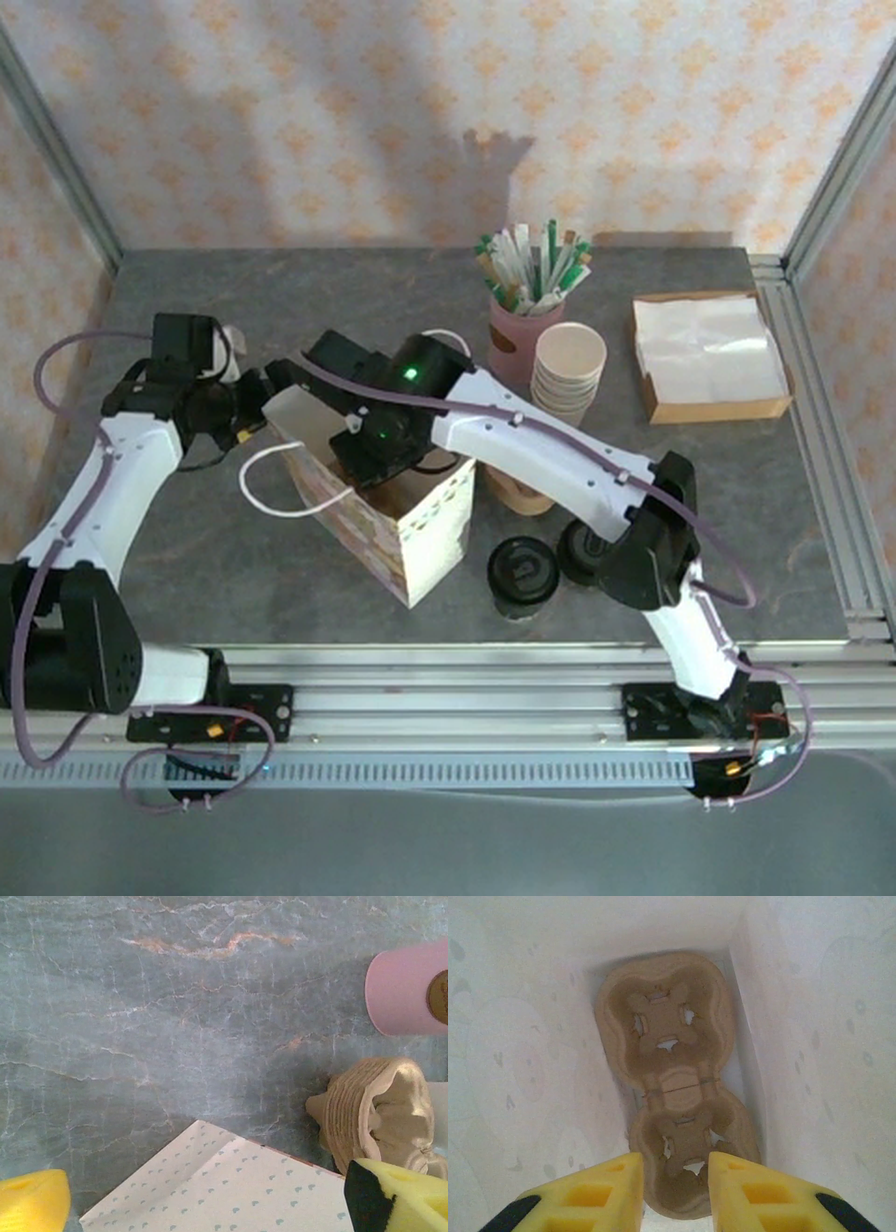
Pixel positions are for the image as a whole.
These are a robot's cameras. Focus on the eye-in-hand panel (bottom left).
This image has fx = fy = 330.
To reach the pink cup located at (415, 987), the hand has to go right.
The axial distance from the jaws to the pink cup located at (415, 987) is 0.266 m.
